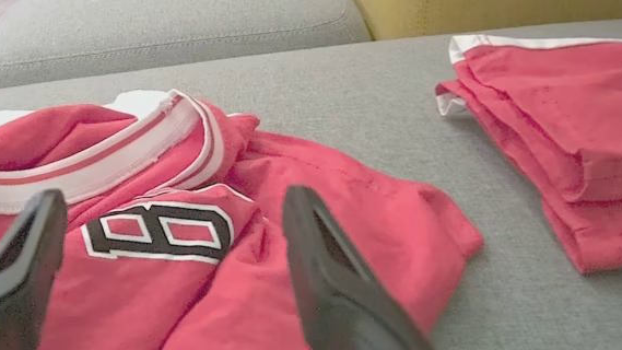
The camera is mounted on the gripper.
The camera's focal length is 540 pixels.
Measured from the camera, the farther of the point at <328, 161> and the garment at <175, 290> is the point at <328, 161>.
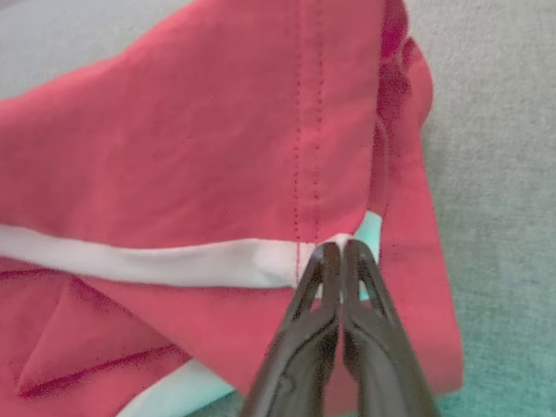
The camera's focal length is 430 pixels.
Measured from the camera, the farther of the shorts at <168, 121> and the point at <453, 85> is the point at <453, 85>.
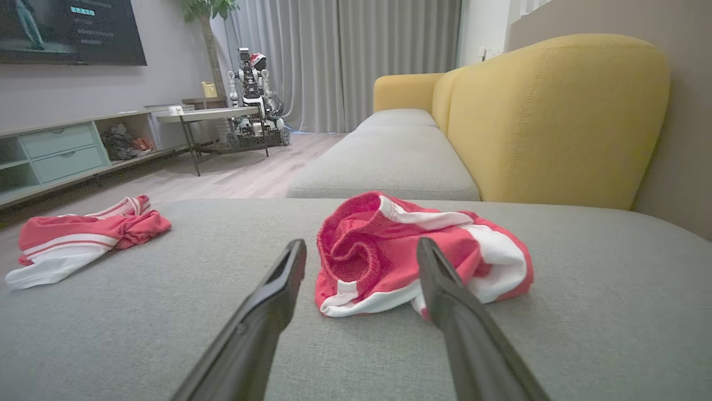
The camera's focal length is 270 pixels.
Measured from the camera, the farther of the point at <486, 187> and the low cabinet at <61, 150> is the low cabinet at <61, 150>.
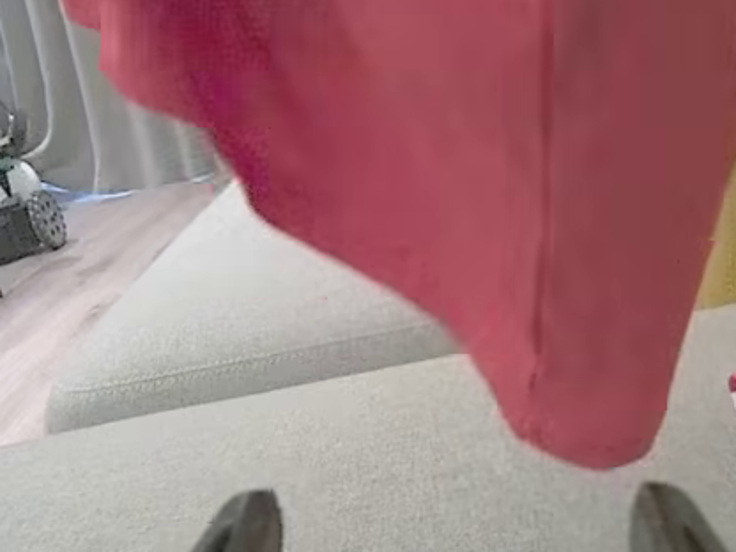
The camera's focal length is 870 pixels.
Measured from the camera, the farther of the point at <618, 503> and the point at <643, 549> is the point at <618, 503>.
